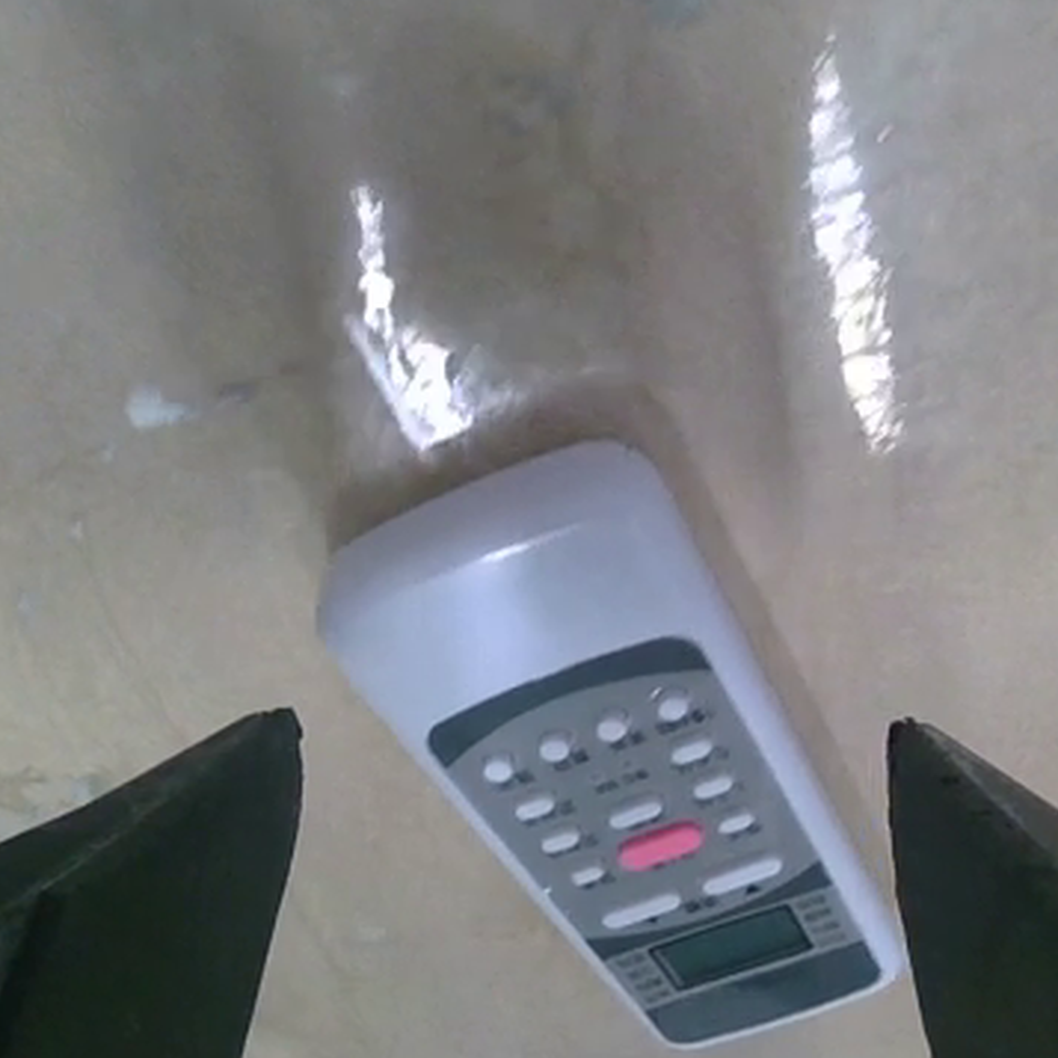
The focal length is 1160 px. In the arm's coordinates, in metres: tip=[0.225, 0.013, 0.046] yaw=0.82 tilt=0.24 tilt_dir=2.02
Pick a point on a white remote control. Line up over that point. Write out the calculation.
White remote control: pixel (537, 626)
Going straight down, the gripper lands at: (581, 646)
Gap right in the picture ≈ -0.006 m
Gap up in the picture ≈ 0.004 m
Picture right, in the arm's axes = (cos(yaw), sin(yaw)) = (cos(0.82), sin(0.82)) = (0.682, 0.731)
Picture up, in the arm's axes = (-sin(yaw), cos(yaw)) = (-0.731, 0.682)
Move = gap right * picture right + gap up * picture up = -0.006 * (0.682, 0.731) + 0.004 * (-0.731, 0.682) = (-0.007, -0.002) m
New position = tip + move = (0.225, 0.013) + (-0.007, -0.002) = (0.218, 0.011) m
Distance to move = sqrt((-0.007)^2 + (-0.002)^2) = 0.007 m
Lined up to begin with (within 0.02 m)? 0.007 < 0.02, so yes
